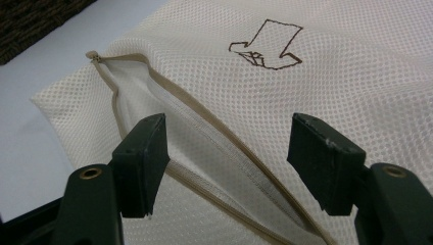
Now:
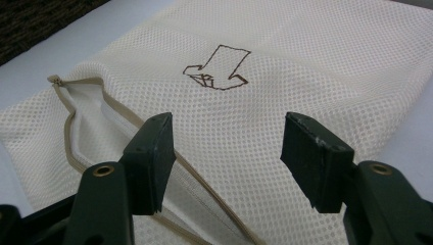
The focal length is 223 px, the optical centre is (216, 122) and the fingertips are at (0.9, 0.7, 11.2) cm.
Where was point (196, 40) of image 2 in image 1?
[239, 14]
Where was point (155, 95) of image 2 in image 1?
[205, 74]
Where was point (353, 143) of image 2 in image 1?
[426, 132]
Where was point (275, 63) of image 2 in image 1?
[331, 41]
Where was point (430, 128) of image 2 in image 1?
out of view
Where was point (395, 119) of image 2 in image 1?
out of view
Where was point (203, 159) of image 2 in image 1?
[259, 143]
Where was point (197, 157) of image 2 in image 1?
[253, 141]
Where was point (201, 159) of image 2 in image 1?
[256, 143]
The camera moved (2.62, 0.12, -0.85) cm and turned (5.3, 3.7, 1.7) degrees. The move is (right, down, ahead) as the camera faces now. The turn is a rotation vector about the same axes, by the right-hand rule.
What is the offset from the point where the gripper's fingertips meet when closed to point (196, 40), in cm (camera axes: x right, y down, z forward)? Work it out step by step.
Same point in image 1: (239, 14)
Lens distortion: small
With the camera's turn undone = (239, 14) rotated by (-5.3, -3.7, -1.7) degrees = (221, 38)
Parallax in x = 221 - 196 = 25 px
Pixels from centre = 221 - 216 = 5 px
Depth = (focal length * move right - pixels from centre * move ahead) / parallax = (223 * 2.62 - 5 * (-0.85)) / 25 = (584.26 - (-4.25)) / 25 = 588.51 / 25 = 23.5 cm
Right of the camera = (x - centre x) * depth / focal length = (196 - 216) * 23.5 / 223 = -2.1 cm
Down from the camera = (y - centre y) * depth / focal length = (40 - 122) * 23.5 / 223 = -8.6 cm
Offset = (right, down, depth) - fingertips = (-2.1, -8.6, 23.5) - (0.9, 0.7, 11.2) = (-3.0, -9.3, 12.3) cm
Would the fingertips close on that exact spot? no
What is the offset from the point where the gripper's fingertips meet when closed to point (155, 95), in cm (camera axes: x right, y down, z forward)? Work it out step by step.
Same point in image 1: (205, 74)
Lens distortion: small
With the camera's turn undone = (205, 74) rotated by (-5.3, -3.7, -1.7) degrees = (190, 96)
Parallax in x = 190 - 155 = 35 px
Pixels from centre = 190 - 216 = -26 px
Depth = (focal length * move right - pixels from centre * move ahead) / parallax = (223 * 2.62 - (-26) * (-0.85)) / 35 = (584.26 - 22.1) / 35 = 562.16 / 35 = 16.1 cm
Right of the camera = (x - centre x) * depth / focal length = (155 - 216) * 16.1 / 223 = -4.4 cm
Down from the camera = (y - centre y) * depth / focal length = (95 - 122) * 16.1 / 223 = -1.9 cm
Offset = (right, down, depth) - fingertips = (-4.4, -1.9, 16.1) - (0.9, 0.7, 11.2) = (-5.3, -2.6, 4.9) cm
Would the fingertips close on that exact spot? no
